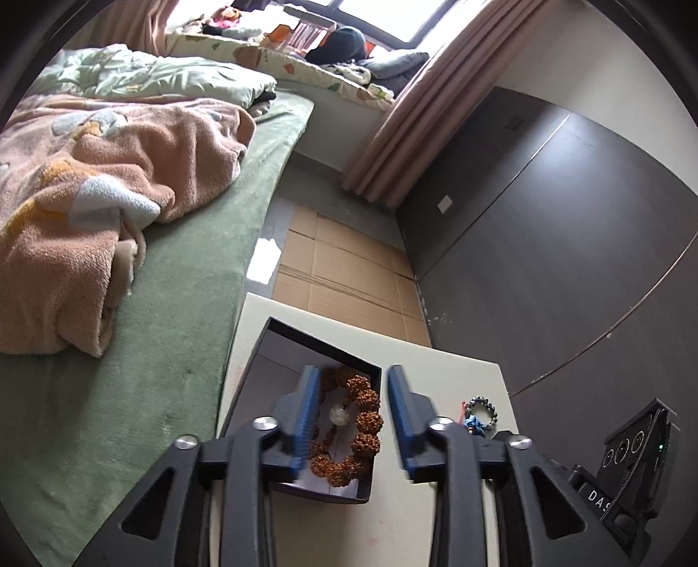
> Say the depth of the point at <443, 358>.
14.7 inches
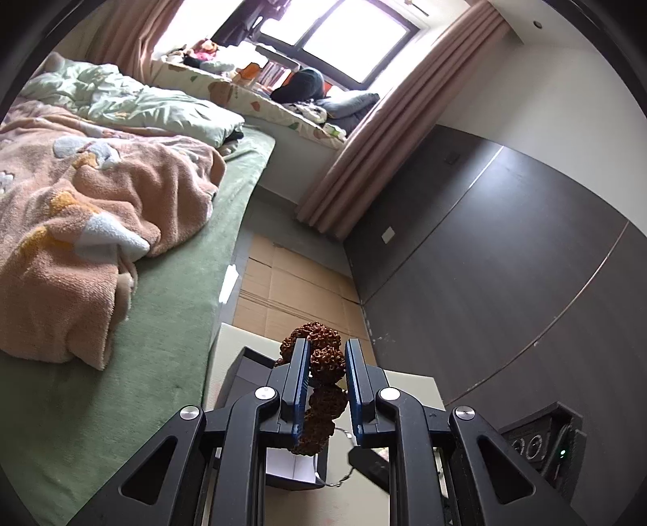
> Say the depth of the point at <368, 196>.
63.8 inches
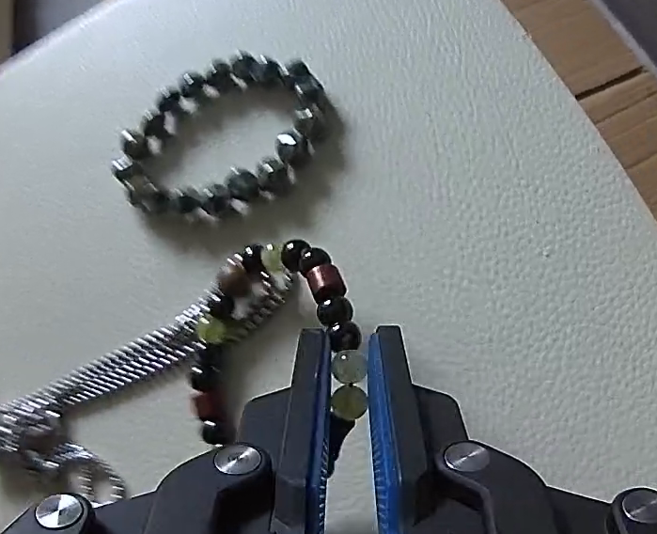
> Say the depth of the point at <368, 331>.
6.1 inches
